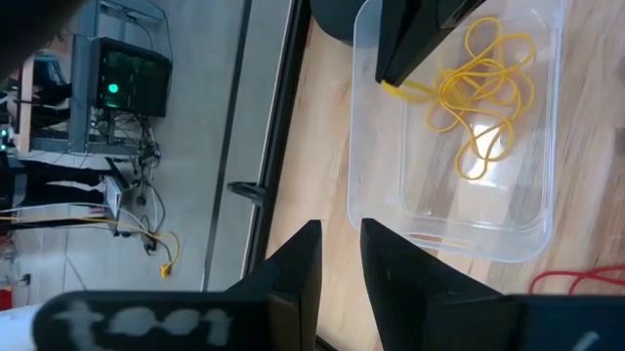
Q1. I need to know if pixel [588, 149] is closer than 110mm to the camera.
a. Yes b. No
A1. b

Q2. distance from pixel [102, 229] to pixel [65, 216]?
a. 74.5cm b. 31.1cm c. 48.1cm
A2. c

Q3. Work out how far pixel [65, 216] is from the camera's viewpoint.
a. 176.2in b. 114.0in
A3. b

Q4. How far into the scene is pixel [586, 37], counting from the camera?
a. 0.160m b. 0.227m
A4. b

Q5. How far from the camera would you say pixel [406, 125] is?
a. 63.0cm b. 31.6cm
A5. b

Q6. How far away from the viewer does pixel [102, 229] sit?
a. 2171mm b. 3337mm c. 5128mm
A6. b

